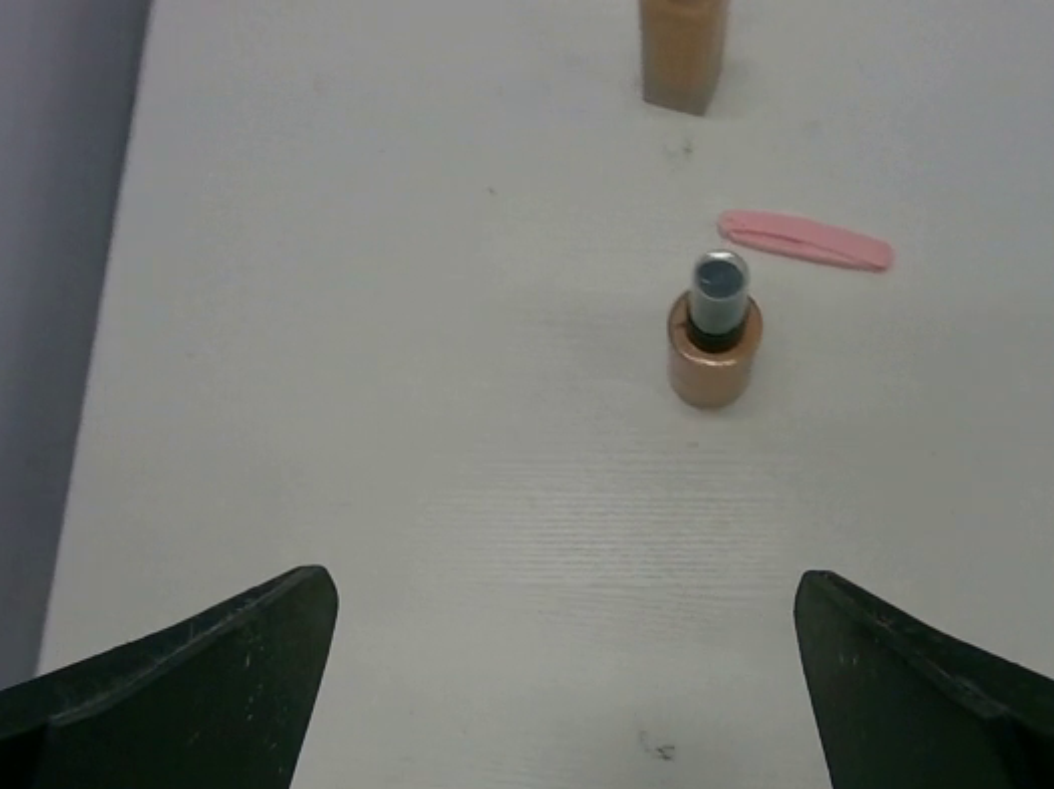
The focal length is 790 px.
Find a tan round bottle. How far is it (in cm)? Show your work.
Pixel: (715, 320)
Edges: (669, 330), (761, 330)
Size in pixels = 761 - 669 = 92 px
Actual size ≈ 3.4 cm
Distance from the camera = focal length × actual size / size in pixels = 790 × 3.4 / 92 = 29.2 cm
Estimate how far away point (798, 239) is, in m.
0.350
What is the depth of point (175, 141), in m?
0.394
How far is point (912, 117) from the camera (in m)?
0.356
